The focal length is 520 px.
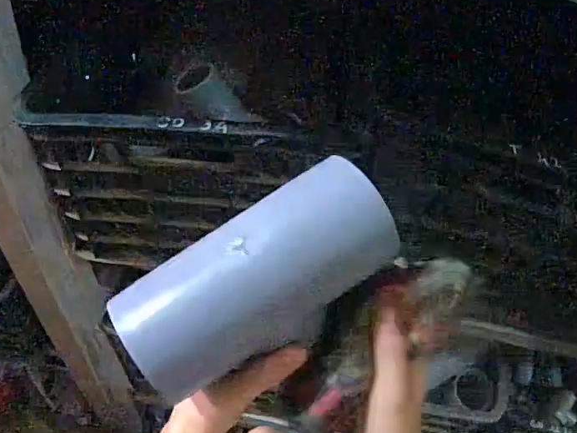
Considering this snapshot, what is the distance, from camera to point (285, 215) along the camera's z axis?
25.5 centimetres

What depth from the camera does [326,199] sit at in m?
0.26

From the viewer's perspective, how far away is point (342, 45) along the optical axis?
1.568ft

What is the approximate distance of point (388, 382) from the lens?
0.28m

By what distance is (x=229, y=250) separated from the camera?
0.25 m
